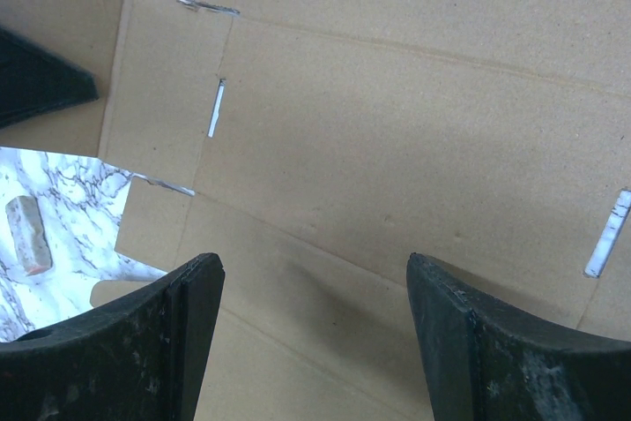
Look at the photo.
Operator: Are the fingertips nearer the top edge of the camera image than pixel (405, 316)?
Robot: Yes.
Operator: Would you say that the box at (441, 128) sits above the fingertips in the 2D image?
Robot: Yes.
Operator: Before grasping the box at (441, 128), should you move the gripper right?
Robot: yes
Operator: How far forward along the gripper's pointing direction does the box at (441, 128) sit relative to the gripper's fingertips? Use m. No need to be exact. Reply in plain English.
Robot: The approach depth from the fingertips to the box at (441, 128) is about 0.04 m.
